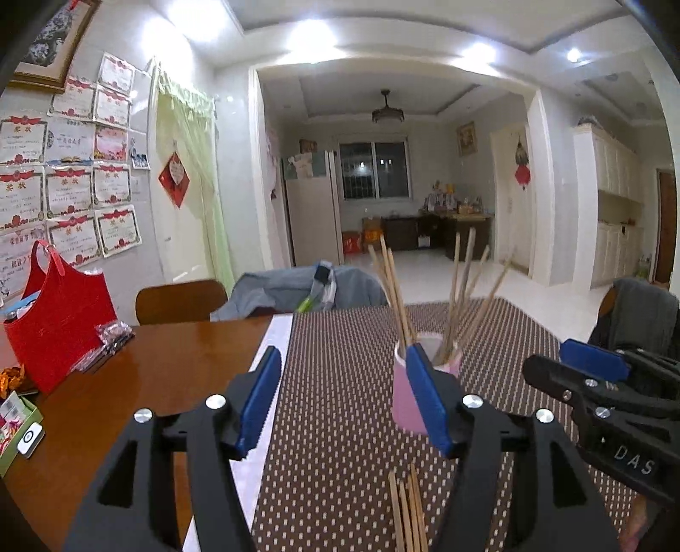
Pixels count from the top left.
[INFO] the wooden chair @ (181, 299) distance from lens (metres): 0.883
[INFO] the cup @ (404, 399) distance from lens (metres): 0.289
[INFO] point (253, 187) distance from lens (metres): 2.534
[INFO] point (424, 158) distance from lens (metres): 4.505
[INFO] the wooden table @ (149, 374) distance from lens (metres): 0.435
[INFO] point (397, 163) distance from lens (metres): 4.596
